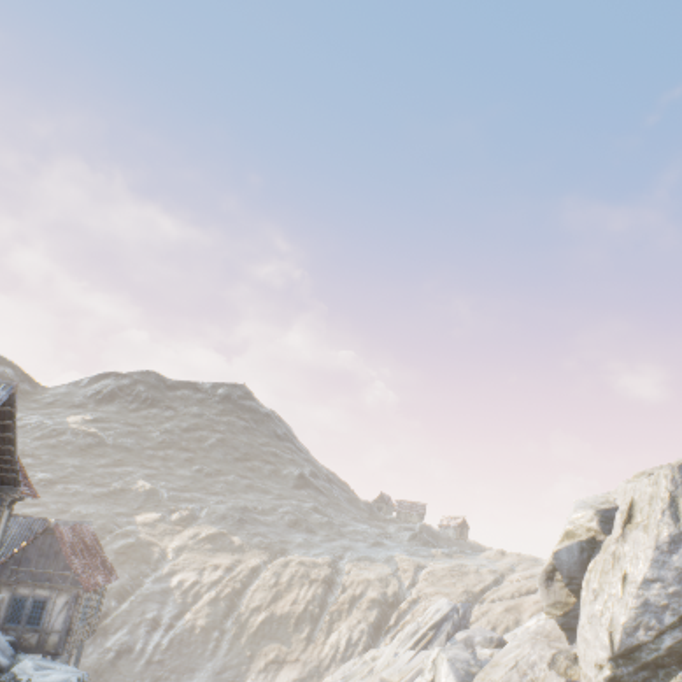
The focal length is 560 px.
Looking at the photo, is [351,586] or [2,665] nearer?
[2,665]

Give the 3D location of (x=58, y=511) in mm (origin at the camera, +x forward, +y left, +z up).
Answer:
(74249, 35721, -22285)

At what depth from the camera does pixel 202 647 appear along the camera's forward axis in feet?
170

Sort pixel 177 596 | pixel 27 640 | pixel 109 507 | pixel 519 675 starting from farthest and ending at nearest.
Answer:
pixel 109 507, pixel 177 596, pixel 519 675, pixel 27 640

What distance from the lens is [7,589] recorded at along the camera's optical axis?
27914 millimetres

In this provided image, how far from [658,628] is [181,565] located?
55.7 meters

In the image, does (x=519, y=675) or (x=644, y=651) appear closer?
(x=644, y=651)

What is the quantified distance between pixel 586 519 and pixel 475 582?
36644 mm

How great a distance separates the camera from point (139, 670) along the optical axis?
47.8 meters

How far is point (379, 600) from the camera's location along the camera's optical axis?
6016cm

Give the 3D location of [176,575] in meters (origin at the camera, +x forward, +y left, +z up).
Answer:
(63.69, 18.29, -26.91)

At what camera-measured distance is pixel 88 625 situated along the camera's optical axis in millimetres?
30978

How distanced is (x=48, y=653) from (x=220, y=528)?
54.2 m

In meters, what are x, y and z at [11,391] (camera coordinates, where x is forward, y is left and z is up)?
(17.26, 9.49, -1.60)

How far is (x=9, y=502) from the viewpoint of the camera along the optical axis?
21854mm

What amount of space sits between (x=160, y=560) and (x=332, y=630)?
24.0 meters

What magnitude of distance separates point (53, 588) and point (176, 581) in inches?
1468

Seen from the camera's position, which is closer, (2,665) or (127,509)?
(2,665)

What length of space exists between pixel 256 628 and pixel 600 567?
3759cm

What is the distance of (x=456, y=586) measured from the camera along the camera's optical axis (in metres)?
64.5

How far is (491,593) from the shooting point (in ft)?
202

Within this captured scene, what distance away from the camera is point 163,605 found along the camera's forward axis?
57.3m

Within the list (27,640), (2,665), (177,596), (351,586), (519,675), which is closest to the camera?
(2,665)
